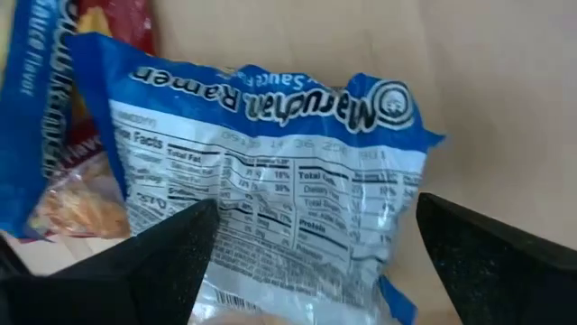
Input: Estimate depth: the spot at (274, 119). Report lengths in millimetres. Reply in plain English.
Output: The spot at (274, 119) sits 94 mm from the camera.
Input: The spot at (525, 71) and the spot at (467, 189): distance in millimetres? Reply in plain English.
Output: Straight-line distance, the spot at (525, 71) to the spot at (467, 189): 46 mm.
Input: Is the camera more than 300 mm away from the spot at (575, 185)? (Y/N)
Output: N
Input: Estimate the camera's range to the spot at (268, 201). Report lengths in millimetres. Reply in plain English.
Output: Relative to the camera, the spot at (268, 201) sits at a depth of 97 mm.
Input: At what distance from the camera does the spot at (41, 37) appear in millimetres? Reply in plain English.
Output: From where the picture was taken, the spot at (41, 37) is about 101 mm away.
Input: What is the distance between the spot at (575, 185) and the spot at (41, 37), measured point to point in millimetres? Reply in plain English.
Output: Straight-line distance, the spot at (575, 185) to the spot at (41, 37): 197 mm.
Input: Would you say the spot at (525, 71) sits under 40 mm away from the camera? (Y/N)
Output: N
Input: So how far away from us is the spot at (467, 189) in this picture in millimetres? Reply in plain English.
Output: Relative to the camera, the spot at (467, 189) sits at a depth of 116 mm.
